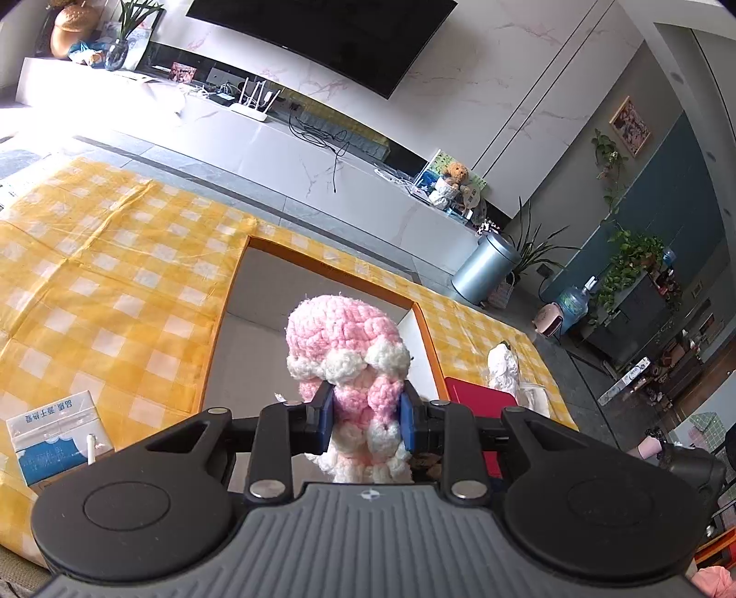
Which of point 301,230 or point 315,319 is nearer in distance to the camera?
point 315,319

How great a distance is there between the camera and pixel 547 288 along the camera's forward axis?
258.4 cm

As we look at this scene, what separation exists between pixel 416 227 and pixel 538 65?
127.6cm

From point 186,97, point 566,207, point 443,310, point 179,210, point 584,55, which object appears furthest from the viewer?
point 566,207

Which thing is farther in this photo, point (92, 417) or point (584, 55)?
point (584, 55)

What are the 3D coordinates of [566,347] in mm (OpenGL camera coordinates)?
(1597, -321, -2459)

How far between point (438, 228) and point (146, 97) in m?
1.72

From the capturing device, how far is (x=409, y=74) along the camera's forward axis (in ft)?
4.95

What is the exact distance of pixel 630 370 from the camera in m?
2.92

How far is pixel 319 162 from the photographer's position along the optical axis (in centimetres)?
155.1

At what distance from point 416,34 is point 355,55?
0.33m

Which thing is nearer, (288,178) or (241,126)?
(241,126)

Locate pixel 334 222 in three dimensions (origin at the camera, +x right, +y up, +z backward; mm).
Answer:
(-182, 429, -1712)

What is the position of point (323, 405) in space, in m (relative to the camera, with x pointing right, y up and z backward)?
(-0.015, -0.033, -0.110)

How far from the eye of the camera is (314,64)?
4.687 ft

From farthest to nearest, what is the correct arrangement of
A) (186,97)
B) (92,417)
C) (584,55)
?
(584,55), (186,97), (92,417)

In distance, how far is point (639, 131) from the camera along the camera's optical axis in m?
1.70

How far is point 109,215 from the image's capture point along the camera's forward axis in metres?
0.36

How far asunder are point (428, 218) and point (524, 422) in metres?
1.83

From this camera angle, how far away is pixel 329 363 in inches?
4.97

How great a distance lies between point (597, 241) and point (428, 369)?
2708mm

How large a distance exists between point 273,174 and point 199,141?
0.42m

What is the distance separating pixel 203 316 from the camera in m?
0.36
